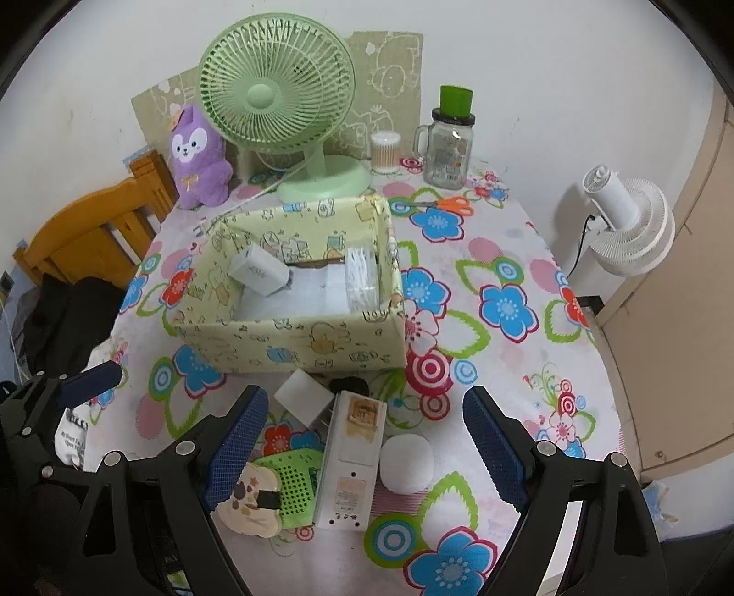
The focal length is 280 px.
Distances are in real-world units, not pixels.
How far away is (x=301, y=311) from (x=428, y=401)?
0.169 m

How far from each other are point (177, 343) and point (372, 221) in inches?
11.34

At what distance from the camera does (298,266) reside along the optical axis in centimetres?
34.9

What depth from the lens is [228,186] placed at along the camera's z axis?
0.515 metres

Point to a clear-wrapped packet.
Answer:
(363, 278)

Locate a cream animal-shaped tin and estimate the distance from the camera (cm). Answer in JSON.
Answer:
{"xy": [249, 504], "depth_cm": 19.2}

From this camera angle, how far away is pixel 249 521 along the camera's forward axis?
184 millimetres

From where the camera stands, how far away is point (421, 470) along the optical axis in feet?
0.688

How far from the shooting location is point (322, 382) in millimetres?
274

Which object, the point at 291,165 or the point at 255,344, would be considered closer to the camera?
the point at 255,344

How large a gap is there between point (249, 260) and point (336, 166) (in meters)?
0.301

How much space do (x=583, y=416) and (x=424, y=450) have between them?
0.193 metres

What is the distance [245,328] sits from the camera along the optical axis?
0.200 m

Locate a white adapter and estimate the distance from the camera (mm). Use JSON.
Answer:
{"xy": [258, 275], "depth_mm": 293}

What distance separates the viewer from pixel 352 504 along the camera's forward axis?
7.43 inches

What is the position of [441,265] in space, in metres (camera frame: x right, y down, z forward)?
(0.099, -0.063, 0.354)

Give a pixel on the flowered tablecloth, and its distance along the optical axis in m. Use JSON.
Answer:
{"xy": [504, 256], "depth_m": 0.361}

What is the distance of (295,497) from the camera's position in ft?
0.677

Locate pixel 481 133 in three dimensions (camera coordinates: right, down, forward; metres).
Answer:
(0.254, -0.393, 0.486)

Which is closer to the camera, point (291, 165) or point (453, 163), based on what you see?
point (453, 163)
